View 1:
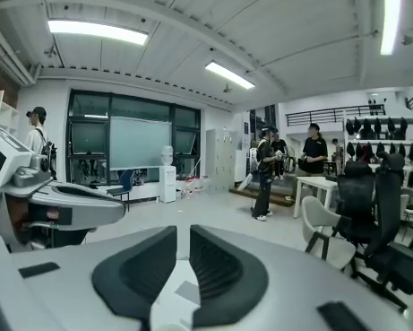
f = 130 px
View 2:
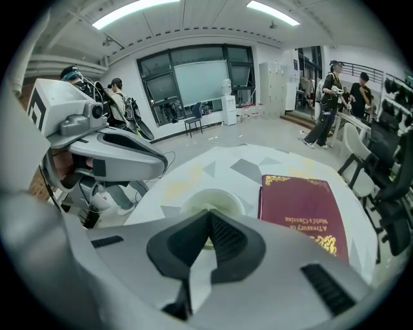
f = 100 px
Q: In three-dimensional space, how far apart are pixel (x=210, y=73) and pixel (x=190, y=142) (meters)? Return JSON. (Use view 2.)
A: {"value_m": 2.3}
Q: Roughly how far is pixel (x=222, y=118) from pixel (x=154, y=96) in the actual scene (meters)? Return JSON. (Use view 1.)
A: {"value_m": 2.3}
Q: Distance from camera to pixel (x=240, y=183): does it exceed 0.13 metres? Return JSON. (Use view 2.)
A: {"value": true}
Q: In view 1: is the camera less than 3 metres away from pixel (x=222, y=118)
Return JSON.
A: {"value": false}
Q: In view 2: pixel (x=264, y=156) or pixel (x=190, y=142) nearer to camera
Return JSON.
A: {"value": "pixel (x=264, y=156)"}
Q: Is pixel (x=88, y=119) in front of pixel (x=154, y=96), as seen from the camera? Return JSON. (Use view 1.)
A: {"value": true}
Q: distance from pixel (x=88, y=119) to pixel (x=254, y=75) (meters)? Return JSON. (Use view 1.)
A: {"value_m": 3.7}
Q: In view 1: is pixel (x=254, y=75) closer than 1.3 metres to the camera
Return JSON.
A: {"value": false}
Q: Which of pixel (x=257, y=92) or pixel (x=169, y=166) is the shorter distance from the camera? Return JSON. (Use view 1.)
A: {"value": "pixel (x=169, y=166)"}
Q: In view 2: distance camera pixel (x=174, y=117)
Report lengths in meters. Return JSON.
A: {"value_m": 2.9}
